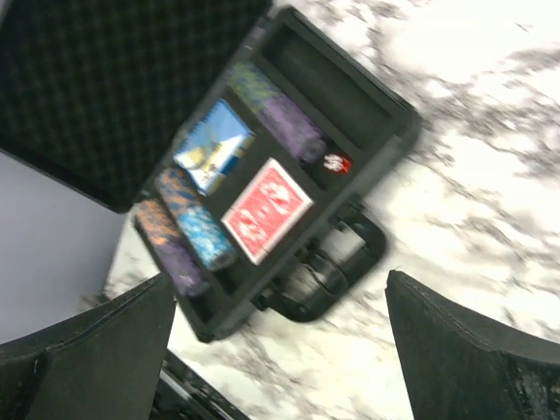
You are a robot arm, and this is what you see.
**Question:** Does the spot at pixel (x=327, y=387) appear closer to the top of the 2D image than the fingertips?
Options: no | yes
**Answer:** no

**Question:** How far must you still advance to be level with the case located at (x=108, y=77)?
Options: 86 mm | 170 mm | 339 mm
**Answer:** 339 mm

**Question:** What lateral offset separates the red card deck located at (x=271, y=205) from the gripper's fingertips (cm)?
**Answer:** 1.7 cm left

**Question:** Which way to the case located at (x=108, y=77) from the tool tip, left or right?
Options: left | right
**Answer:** left

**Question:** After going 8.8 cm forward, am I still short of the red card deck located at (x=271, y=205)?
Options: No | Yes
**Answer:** Yes

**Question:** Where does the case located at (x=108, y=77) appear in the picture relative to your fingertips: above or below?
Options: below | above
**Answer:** above

